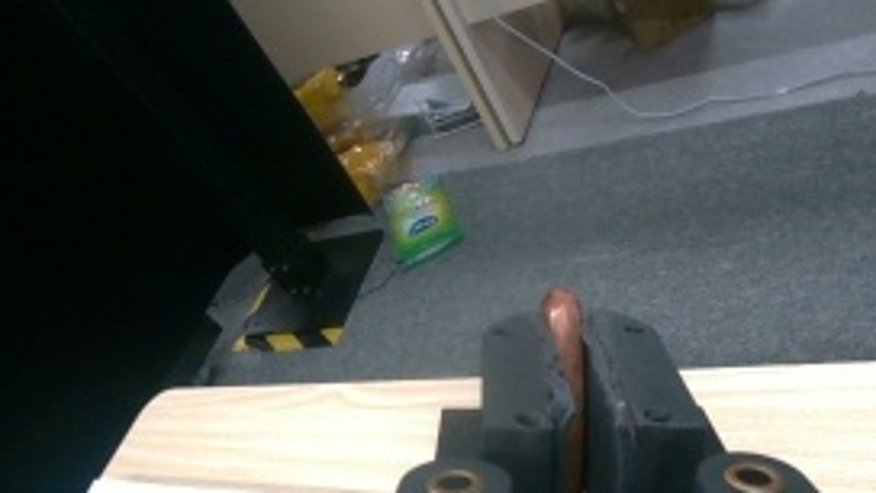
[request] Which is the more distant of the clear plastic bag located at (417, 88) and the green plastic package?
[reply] the clear plastic bag
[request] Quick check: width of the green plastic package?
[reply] about 161 mm
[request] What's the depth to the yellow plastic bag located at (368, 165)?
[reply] about 1898 mm
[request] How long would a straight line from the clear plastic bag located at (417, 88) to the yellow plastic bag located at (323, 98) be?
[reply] about 424 mm
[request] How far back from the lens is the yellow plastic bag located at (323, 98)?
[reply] about 2292 mm
